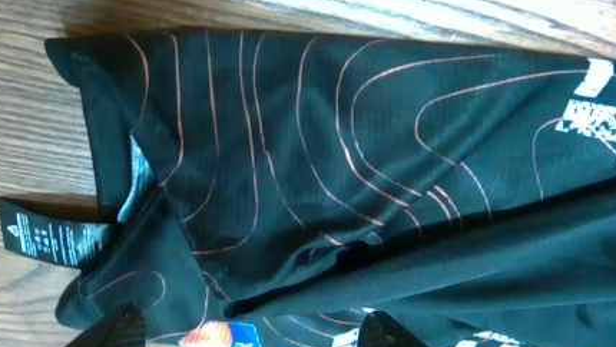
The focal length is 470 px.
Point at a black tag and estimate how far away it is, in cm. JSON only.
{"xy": [58, 241], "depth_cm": 19.5}
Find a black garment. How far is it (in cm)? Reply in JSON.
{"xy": [456, 185], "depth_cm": 17.3}
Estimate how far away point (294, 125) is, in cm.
16.0
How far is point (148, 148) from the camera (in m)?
0.159
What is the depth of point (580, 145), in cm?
16.6
